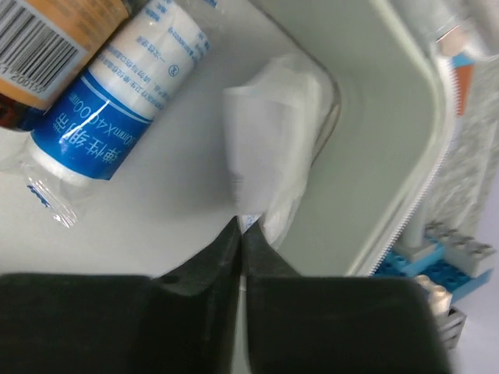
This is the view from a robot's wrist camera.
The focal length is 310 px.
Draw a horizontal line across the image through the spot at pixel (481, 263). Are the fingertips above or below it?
Above
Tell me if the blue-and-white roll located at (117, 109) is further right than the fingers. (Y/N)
N
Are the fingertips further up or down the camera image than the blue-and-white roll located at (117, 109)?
Down
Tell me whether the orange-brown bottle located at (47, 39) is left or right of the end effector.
Left
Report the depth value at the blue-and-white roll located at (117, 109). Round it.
~0.12 meters
